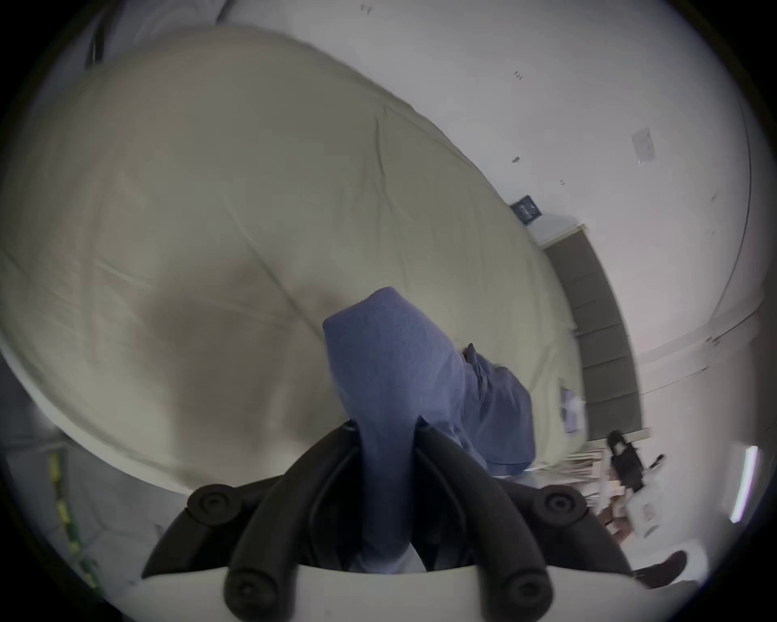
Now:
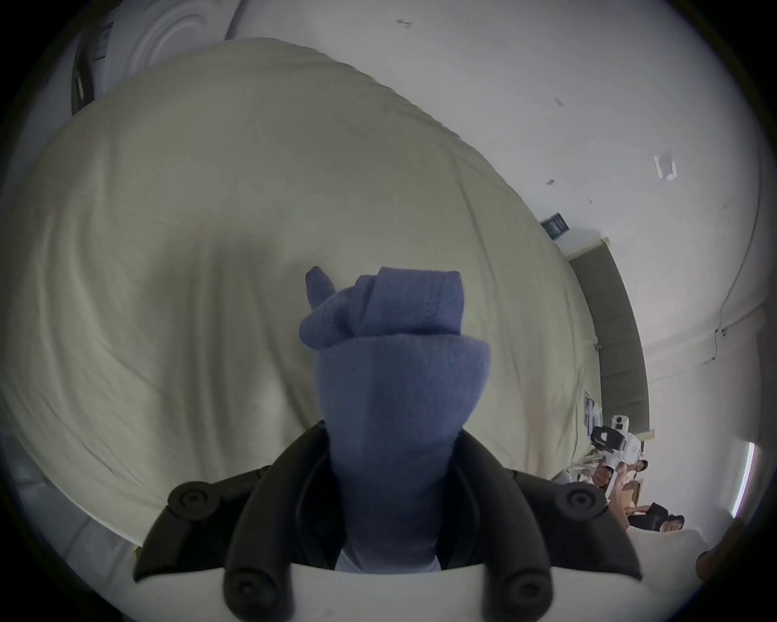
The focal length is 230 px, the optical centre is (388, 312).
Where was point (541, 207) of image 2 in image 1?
[509, 190]
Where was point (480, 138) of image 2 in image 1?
[437, 115]
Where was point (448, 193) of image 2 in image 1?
[354, 122]
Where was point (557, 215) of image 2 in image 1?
[527, 198]
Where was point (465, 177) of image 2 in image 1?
[392, 125]
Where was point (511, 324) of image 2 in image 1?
[404, 225]
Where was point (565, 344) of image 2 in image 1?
[520, 305]
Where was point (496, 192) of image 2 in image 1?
[438, 150]
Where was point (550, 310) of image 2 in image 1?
[496, 259]
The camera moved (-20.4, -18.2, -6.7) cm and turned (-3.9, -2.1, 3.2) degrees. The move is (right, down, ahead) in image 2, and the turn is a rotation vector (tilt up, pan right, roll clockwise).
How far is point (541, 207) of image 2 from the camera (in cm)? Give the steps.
Match in image 1: (509, 190)
Lens distortion: too large to triangulate
Depth ~ 101.3 cm
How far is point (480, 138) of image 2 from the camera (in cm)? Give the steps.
Match in image 1: (437, 115)
Lens distortion: too large to triangulate
Depth ~ 76.1 cm
